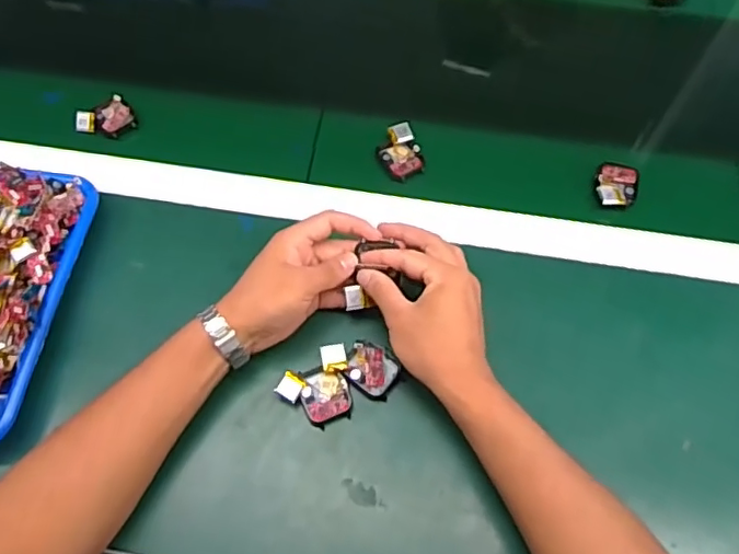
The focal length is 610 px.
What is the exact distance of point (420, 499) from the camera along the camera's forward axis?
459mm

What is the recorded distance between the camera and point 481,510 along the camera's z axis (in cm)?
45.3

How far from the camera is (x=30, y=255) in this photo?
0.50 metres

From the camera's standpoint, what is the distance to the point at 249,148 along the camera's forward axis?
60.3 cm

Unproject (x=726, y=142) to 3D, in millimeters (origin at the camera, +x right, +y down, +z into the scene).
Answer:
(521, -196, 918)

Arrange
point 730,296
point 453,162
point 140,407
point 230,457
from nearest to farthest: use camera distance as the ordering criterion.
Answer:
point 140,407 → point 230,457 → point 730,296 → point 453,162

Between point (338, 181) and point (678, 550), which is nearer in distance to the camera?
point (678, 550)

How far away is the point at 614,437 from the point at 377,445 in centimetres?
18.5

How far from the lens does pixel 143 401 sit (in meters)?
0.43

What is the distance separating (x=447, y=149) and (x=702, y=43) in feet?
1.69

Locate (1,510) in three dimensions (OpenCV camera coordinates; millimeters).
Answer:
(-233, 148, 382)

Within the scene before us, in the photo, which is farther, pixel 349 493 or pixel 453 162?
pixel 453 162

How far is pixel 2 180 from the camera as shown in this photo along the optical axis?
1.722 ft

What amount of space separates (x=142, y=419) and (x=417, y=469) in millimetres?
205

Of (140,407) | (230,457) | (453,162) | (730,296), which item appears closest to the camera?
(140,407)

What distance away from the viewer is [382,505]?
45.6cm

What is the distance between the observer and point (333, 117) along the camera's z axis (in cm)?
61.5

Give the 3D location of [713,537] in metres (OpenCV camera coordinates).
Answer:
(0.245, 0.186, 0.448)

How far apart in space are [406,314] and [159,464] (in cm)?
21.0

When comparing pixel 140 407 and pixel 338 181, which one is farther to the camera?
pixel 338 181

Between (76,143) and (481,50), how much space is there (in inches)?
30.09

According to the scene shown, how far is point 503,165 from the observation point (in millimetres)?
593

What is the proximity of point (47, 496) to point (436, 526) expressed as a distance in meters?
0.27
